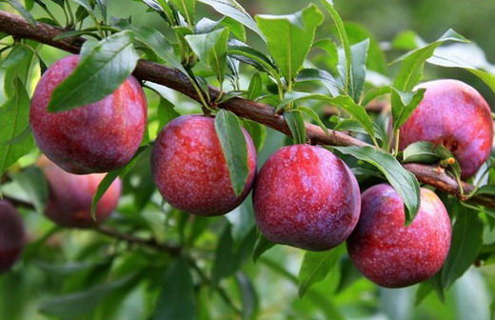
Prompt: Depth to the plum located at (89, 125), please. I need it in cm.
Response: Roughly 49.8 cm

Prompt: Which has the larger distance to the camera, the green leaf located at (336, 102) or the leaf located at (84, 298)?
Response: The leaf

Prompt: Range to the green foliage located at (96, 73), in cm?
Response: Roughly 48.1 cm

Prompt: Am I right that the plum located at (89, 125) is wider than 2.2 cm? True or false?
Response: True

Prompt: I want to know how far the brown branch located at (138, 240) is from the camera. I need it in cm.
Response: Roughly 83.6 cm

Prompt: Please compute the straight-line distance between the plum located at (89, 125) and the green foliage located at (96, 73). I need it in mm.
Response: Roughly 28 mm

